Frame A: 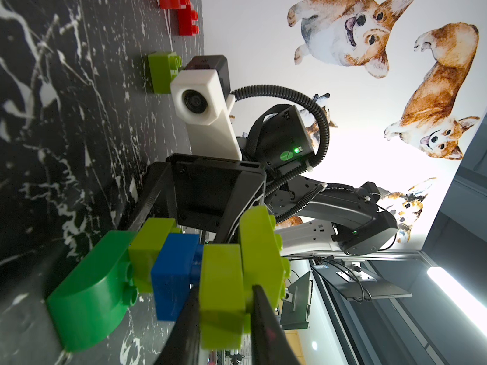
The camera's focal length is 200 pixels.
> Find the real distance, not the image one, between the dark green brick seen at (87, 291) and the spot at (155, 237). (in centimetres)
4.0
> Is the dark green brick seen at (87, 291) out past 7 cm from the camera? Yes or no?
Yes.
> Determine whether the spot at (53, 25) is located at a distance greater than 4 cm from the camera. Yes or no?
Yes.
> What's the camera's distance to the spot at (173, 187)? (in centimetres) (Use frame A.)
19.3
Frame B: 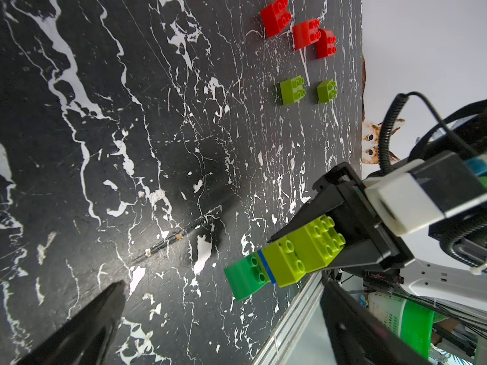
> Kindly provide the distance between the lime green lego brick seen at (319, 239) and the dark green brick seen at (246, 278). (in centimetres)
7.0
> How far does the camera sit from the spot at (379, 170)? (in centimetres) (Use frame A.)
82.8
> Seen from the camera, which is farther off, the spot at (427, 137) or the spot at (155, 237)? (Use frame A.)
spot at (427, 137)
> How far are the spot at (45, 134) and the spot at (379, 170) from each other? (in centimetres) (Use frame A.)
95.7
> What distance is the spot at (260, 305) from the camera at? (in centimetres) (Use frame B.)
33.1
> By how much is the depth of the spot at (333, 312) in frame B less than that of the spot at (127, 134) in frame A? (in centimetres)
4.6
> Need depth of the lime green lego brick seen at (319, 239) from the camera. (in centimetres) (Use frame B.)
17.3
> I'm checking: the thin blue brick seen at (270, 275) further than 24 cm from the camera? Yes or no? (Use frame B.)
No.
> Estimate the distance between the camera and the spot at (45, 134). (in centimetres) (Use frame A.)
7.5
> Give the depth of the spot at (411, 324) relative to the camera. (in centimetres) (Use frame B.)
72.2
